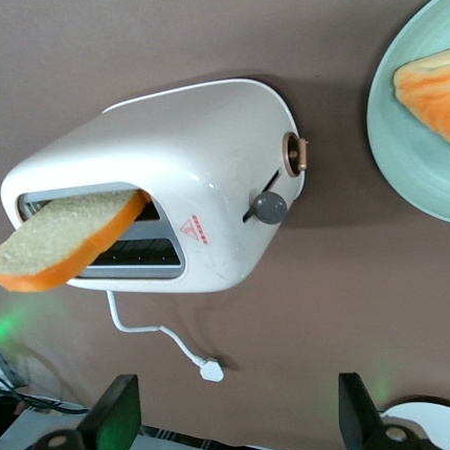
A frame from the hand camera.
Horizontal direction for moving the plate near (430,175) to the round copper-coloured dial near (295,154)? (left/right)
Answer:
left
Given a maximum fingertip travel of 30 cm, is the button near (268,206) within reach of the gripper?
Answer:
Yes.
